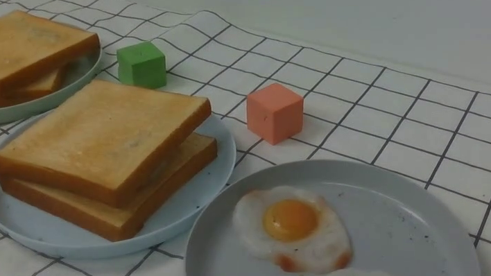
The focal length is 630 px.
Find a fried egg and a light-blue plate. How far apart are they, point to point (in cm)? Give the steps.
Fried egg: at (286, 221), depth: about 43.7 cm
Light-blue plate: at (36, 228), depth: about 44.2 cm
Offset across the image: about 17.4 cm
Depth offset = 44.2 - 43.7 = 0.5 cm
Total distance = sqrt(offset across the image^2 + depth offset^2) = sqrt(17.4^2 + 0.5^2) = 17.4 cm
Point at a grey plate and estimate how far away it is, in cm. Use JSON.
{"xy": [412, 244], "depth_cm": 43.3}
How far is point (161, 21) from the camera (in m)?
0.748
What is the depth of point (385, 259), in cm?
42.1
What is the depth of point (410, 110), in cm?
58.5
